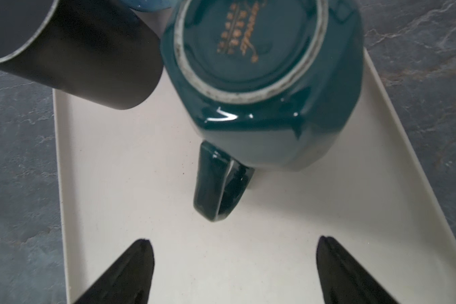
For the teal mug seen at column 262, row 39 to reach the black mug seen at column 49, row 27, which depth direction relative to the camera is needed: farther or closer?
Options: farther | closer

farther

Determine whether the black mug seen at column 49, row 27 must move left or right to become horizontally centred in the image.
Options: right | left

right

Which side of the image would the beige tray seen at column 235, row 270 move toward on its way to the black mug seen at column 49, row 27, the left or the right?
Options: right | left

left

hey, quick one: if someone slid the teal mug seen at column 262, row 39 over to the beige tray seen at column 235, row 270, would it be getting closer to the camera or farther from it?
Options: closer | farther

farther

